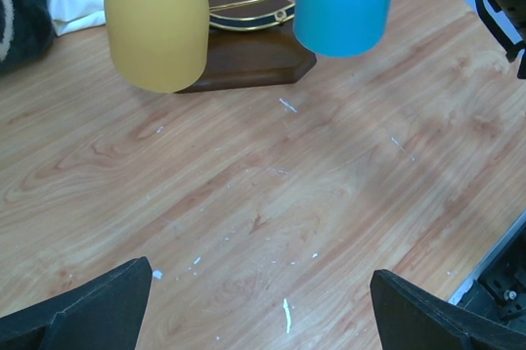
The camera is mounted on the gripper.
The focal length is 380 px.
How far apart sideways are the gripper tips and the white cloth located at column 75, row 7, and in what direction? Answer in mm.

212mm to the left.

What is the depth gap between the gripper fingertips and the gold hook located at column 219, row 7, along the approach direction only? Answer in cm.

Around 41.7cm.

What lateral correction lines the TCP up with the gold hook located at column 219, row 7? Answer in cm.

6.0cm to the left.

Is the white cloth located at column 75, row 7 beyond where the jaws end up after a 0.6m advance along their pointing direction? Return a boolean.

False

